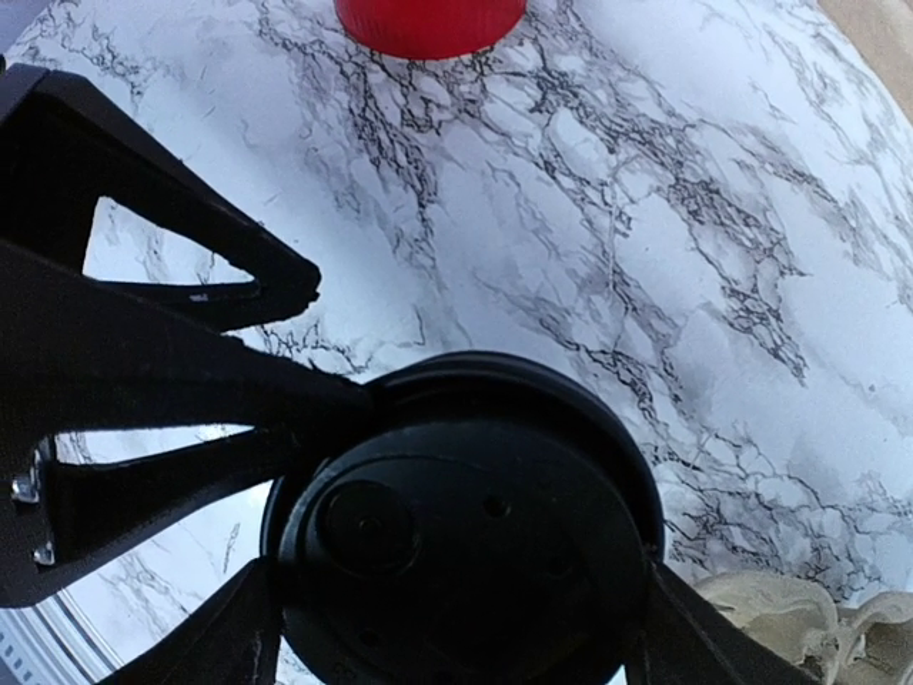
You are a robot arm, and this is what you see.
Query: can u tell if the marble at (651,196) is left or right of gripper
1) left 2) right
Result: 2) right
Query: The marble at (651,196) — how far ahead of the fingertips along the approach axis?
1) 12.1 inches 2) 6.2 inches
Result: 2) 6.2 inches
